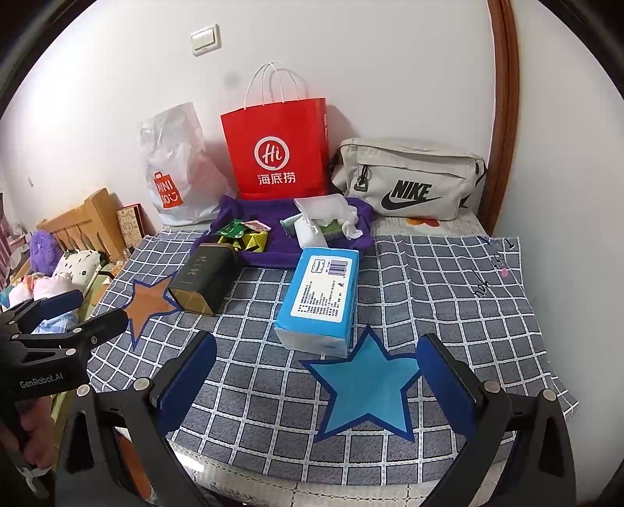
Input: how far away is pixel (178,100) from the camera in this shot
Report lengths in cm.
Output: Roughly 51.0 centimetres from the viewpoint.
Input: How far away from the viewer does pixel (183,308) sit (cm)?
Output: About 37.6 centimetres.
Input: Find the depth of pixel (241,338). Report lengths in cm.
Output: It's roughly 33.6 centimetres from the lens.
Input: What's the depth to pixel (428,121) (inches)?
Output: Approximately 19.8 inches.
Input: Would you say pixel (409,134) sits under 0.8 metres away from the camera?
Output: yes
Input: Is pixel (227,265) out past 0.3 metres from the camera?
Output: yes
